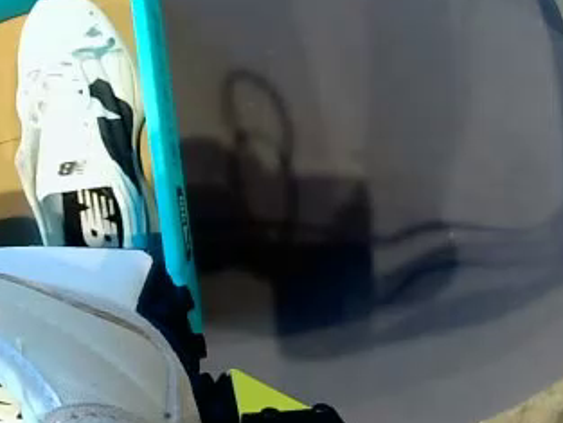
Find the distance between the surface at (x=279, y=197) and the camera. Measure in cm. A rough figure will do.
37 centimeters, roughly.
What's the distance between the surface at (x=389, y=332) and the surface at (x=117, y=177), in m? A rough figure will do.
I'd say 0.32 meters.
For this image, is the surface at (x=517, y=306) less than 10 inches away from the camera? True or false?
False.
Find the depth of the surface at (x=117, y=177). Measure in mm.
Close to 246 millimeters.
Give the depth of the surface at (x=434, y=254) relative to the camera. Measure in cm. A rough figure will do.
About 41 centimeters.
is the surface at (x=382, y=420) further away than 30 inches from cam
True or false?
False.
